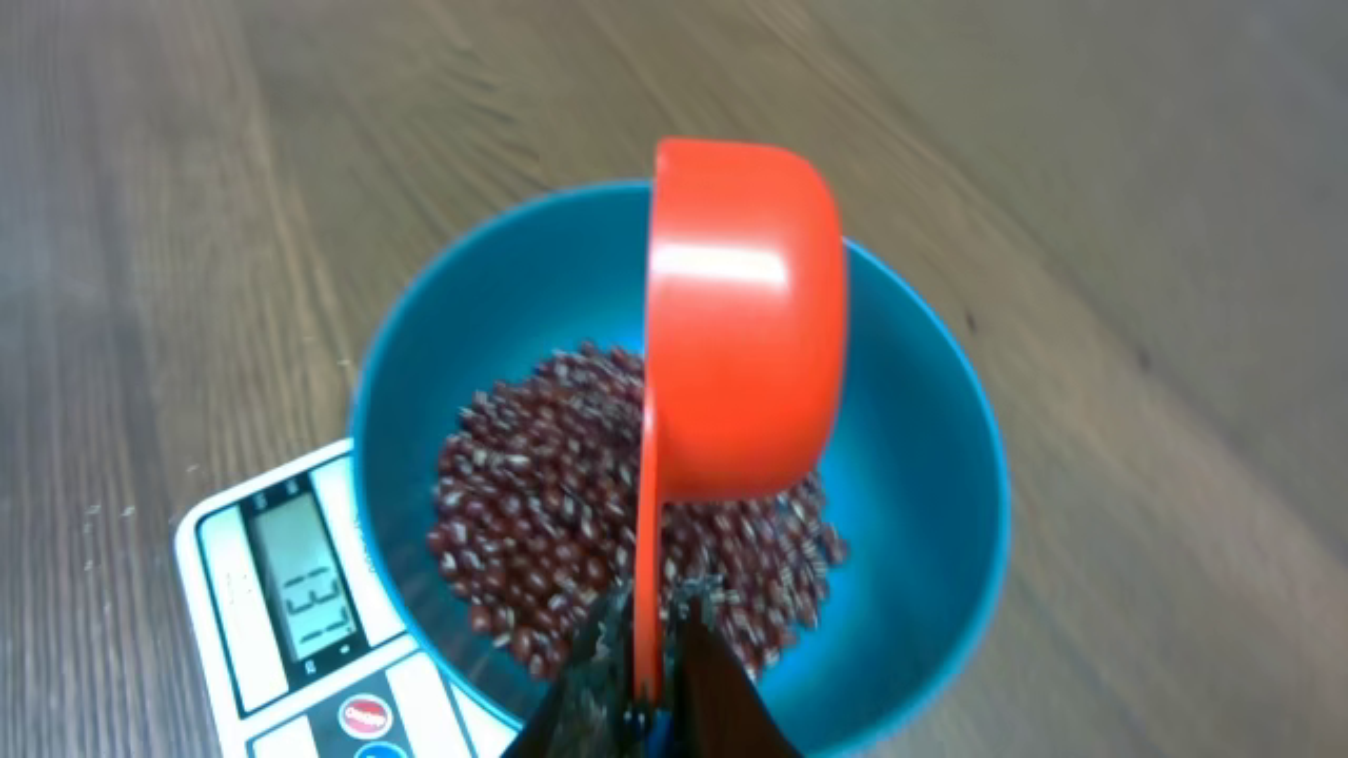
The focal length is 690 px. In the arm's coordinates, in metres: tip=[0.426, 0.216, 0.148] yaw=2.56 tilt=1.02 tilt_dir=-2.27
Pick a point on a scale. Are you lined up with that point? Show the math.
Scale: pixel (329, 687)
Where the gripper would land if it went straight down: (574, 738)
Gap right in the image ≈ -0.075 m
Gap up in the image ≈ 0.010 m
Image right, in the arm's axes = (cos(yaw), sin(yaw)) = (cos(2.56), sin(2.56)) = (-0.836, 0.549)
Image up, in the arm's axes = (-sin(yaw), cos(yaw)) = (-0.549, -0.836)
Move = gap right * image right + gap up * image up = -0.075 * (-0.836, 0.549) + 0.010 * (-0.549, -0.836) = (0.057, -0.050) m
Target = tip + move = (0.426, 0.216) + (0.057, -0.050) = (0.483, 0.166) m
Distance to move = sqrt(0.057^2 + (-0.050)^2) = 0.076 m
Lined up (within 0.02 m)? 0.076 >= 0.02, so no
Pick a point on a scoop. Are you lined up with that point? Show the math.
Scoop: pixel (746, 255)
Where the gripper would land if it went straight down: (574, 738)
Gap right in the image ≈ 0.004 m
Gap up in the image ≈ 0.042 m
Image right, in the arm's axes = (cos(yaw), sin(yaw)) = (cos(2.56), sin(2.56)) = (-0.836, 0.549)
Image up, in the arm's axes = (-sin(yaw), cos(yaw)) = (-0.549, -0.836)
Move = gap right * image right + gap up * image up = 0.004 * (-0.836, 0.549) + 0.042 * (-0.549, -0.836) = (-0.026, -0.033) m
Target = tip + move = (0.426, 0.216) + (-0.026, -0.033) = (0.400, 0.183) m
Distance to move = sqrt((-0.026)^2 + (-0.033)^2) = 0.042 m
Lined up (within 0.02 m)? 0.042 >= 0.02, so no
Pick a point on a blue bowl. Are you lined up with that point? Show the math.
Blue bowl: pixel (531, 287)
Where the gripper would land if it went straight down: (574, 738)
Gap right in the image ≈ -0.030 m
Gap up in the image ≈ 0.123 m
Image right, in the arm's axes = (cos(yaw), sin(yaw)) = (cos(2.56), sin(2.56)) = (-0.836, 0.549)
Image up, in the arm's axes = (-sin(yaw), cos(yaw)) = (-0.549, -0.836)
Move = gap right * image right + gap up * image up = -0.030 * (-0.836, 0.549) + 0.123 * (-0.549, -0.836) = (-0.042, -0.119) m
Target = tip + move = (0.426, 0.216) + (-0.042, -0.119) = (0.384, 0.097) m
Distance to move = sqrt((-0.042)^2 + (-0.119)^2) = 0.126 m
Lined up (within 0.02 m)? 0.126 >= 0.02, so no
